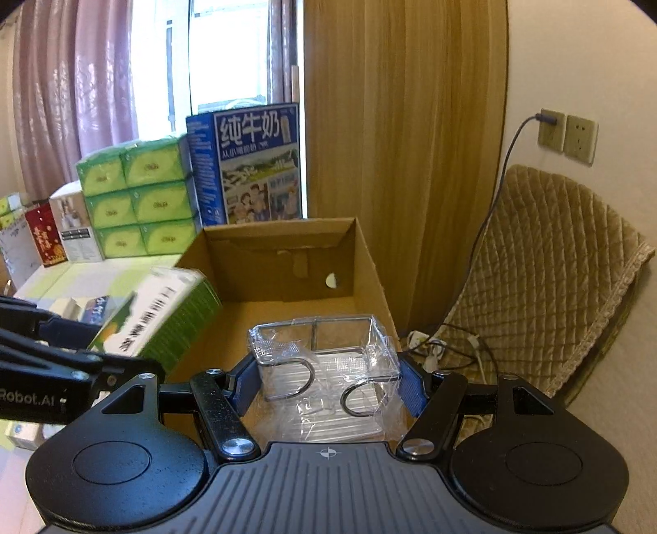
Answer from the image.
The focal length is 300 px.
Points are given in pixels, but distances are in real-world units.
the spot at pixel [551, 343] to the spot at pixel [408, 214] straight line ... 0.46 m
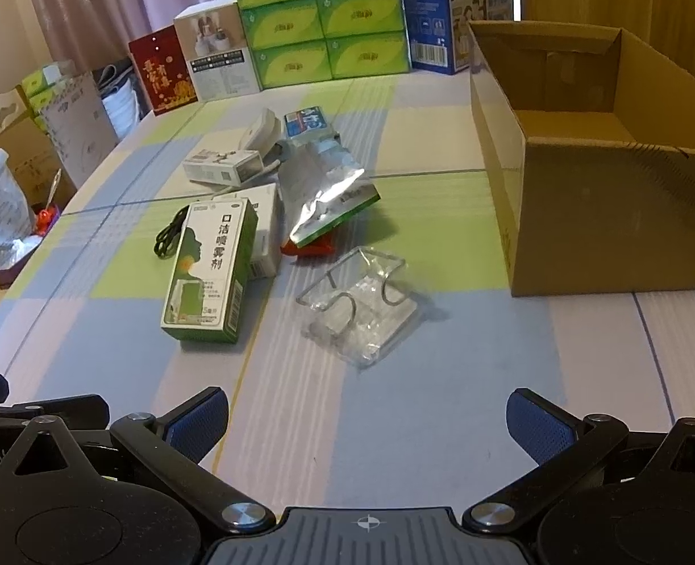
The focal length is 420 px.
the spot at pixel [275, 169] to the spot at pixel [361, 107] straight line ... 0.18 m
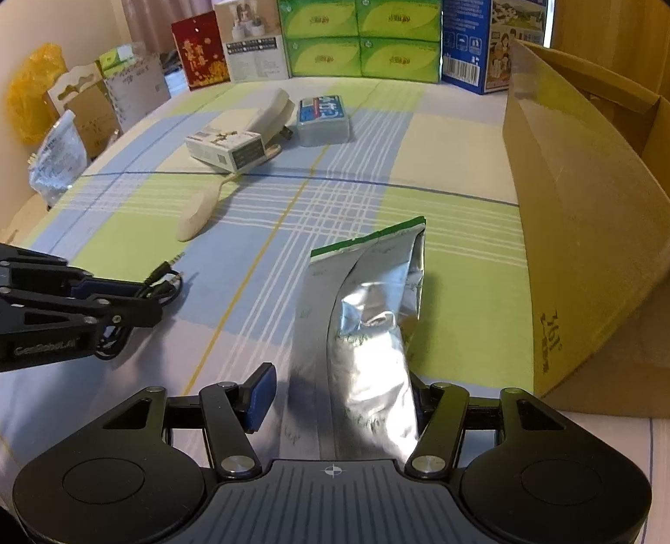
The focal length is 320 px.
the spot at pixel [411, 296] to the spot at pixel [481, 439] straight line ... 0.08 m
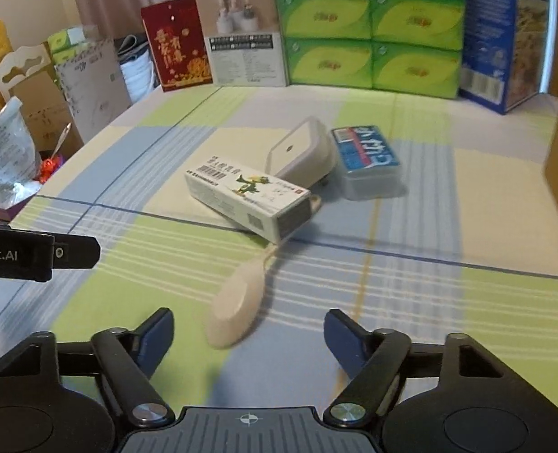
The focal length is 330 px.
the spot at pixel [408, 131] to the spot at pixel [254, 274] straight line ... 0.27 m
